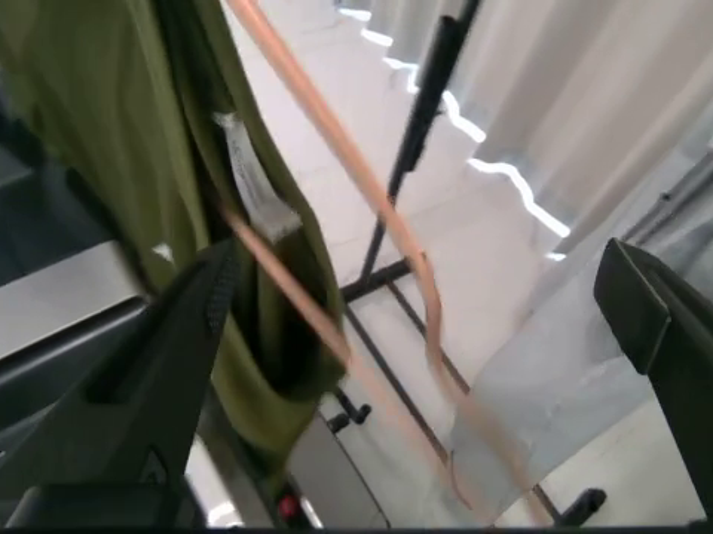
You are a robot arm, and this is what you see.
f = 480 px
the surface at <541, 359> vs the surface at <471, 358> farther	the surface at <471, 358>
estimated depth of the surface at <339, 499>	78 cm
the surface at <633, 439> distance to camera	117 cm
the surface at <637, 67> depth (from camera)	110 cm
